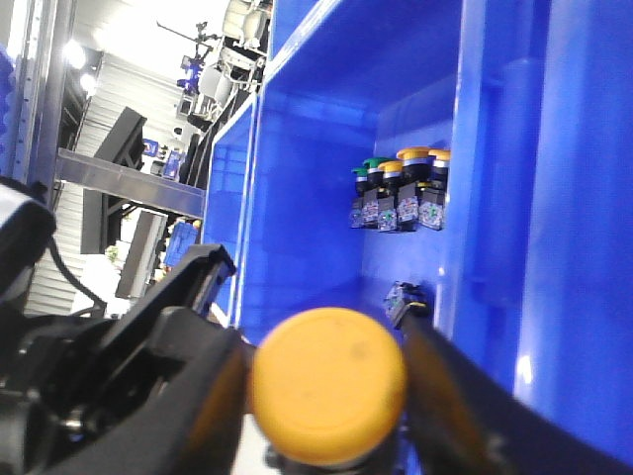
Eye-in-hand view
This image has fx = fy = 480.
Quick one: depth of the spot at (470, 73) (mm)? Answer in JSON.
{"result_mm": 199}
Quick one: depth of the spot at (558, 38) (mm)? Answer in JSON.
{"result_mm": 156}
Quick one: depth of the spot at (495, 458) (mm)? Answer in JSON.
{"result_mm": 64}
